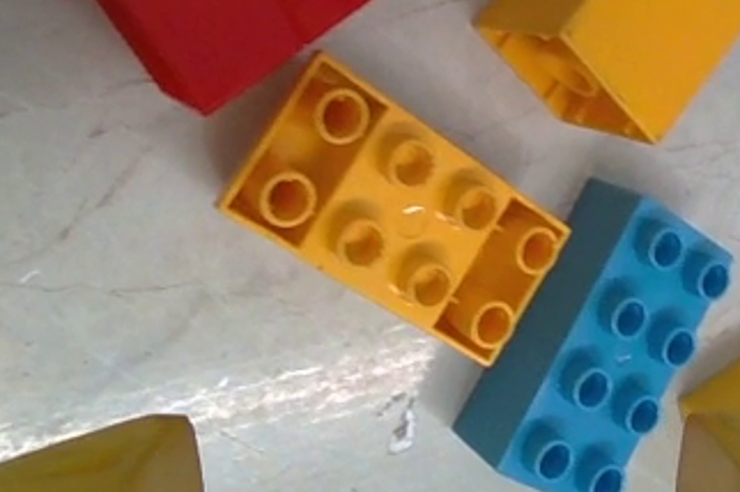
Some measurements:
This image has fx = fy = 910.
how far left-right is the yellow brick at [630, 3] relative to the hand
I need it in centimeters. right by 3.5 centimeters
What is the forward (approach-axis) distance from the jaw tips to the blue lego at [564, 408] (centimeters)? about 7.2 centimeters
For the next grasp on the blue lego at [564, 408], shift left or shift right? right
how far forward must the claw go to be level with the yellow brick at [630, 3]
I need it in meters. about 0.086 meters
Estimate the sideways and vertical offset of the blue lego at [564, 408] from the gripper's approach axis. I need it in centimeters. right by 2.7 centimeters and down by 6.1 centimeters
